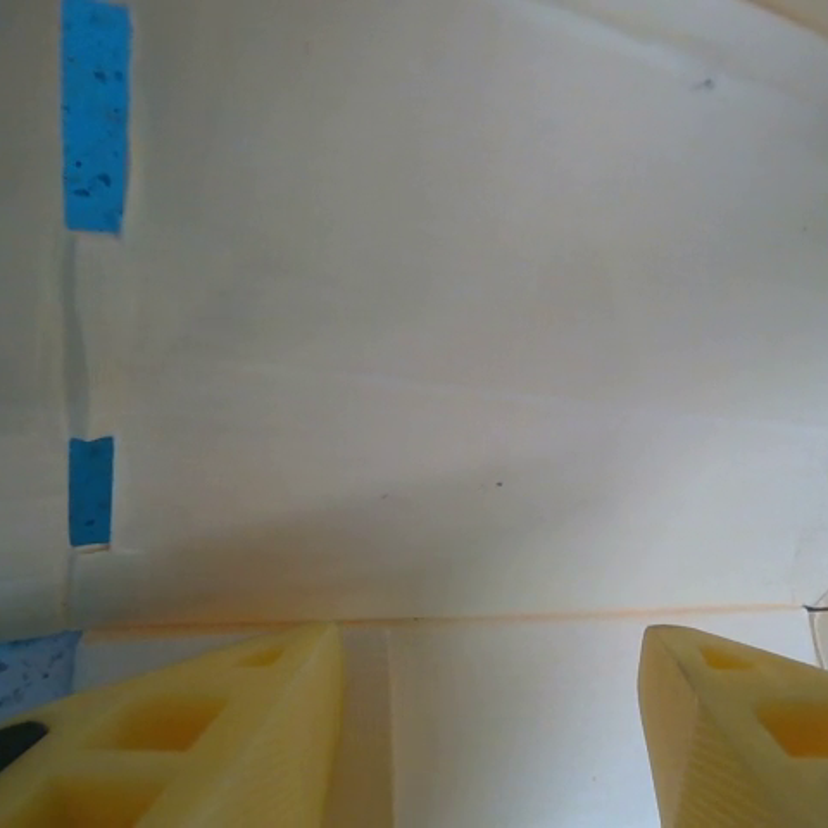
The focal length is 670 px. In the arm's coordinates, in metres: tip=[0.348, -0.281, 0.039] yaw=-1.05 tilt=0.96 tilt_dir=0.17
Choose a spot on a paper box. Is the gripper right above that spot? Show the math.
Paper box: pixel (499, 345)
Spot straight below the gripper: (436, 665)
Error right in the picture ≈ -0.011 m (as if seen from straight overhead; perspective puts the point's pixel right of the landing spot)
Error up in the picture ≈ 0.034 m
Picture right, in the arm's axes = (cos(yaw), sin(yaw)) = (cos(-1.05), sin(-1.05)) = (0.498, -0.867)
Picture up, in the arm's axes = (-sin(yaw), cos(yaw)) = (0.867, 0.498)
Move = error right × picture right + error up × picture up = -0.011 × (0.498, -0.867) + 0.034 × (0.867, 0.498) = (0.024, 0.026) m
New position = tip + move = (0.348, -0.281) + (0.024, 0.026) = (0.372, -0.255) m
Length of the move = √(0.024² + 0.026²) = 0.035 m
Lined up (within 0.02 m)? 0.035 ≥ 0.02, so no
